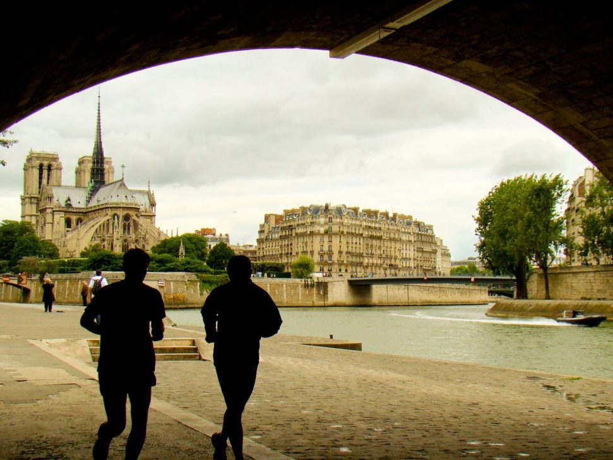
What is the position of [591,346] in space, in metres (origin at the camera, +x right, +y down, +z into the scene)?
(12.73, 5.21, 33.96)

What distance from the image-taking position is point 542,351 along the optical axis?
1266 inches

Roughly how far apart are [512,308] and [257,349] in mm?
59073

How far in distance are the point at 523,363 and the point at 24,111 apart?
2310 centimetres

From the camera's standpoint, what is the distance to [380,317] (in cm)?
6948

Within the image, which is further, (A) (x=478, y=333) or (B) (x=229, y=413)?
(A) (x=478, y=333)

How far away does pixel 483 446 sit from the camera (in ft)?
23.8

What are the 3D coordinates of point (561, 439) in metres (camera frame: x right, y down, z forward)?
(2.59, 2.13, 7.72)

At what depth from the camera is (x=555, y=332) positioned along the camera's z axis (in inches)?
1723

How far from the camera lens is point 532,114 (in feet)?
33.0

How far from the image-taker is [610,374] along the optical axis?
76.4 feet

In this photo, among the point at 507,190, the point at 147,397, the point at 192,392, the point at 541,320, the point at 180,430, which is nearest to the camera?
the point at 147,397

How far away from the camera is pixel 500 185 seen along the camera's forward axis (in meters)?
73.3

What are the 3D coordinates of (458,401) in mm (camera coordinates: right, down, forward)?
(2141, 2405, 10689)

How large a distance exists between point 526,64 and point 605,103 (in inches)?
44.7

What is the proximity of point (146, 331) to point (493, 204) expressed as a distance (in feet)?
227

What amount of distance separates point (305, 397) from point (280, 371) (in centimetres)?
325

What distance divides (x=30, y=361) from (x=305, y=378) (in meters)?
4.56

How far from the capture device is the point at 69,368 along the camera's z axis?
38.6 ft

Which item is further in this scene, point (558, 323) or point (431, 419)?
point (558, 323)

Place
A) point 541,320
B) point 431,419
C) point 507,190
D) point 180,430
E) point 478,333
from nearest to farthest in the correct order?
point 180,430 → point 431,419 → point 478,333 → point 541,320 → point 507,190

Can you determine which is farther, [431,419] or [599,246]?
[599,246]

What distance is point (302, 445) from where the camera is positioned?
22.8 feet
